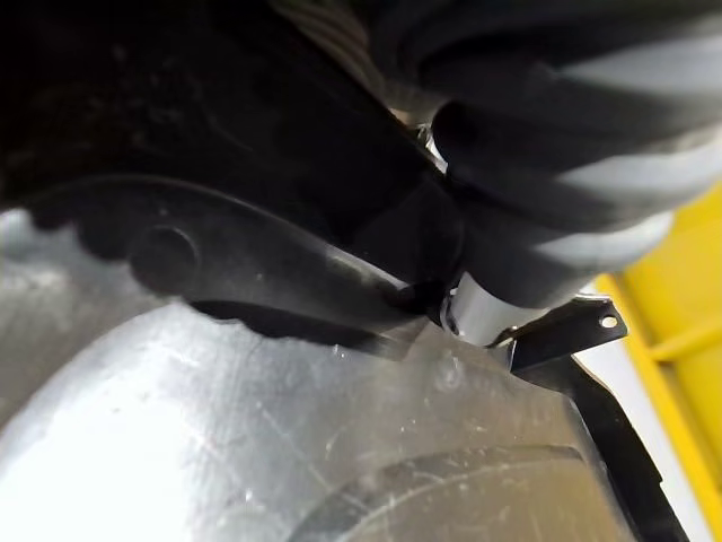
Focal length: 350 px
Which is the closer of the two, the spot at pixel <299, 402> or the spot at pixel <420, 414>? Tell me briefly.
The spot at pixel <299, 402> is in front.
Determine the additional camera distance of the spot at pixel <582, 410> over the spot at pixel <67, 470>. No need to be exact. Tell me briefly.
I'd say 0.12 metres.
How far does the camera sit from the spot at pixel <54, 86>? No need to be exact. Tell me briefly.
0.08 metres.
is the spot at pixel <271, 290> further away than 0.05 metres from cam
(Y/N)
Y
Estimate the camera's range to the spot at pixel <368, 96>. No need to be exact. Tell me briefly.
0.10 metres.
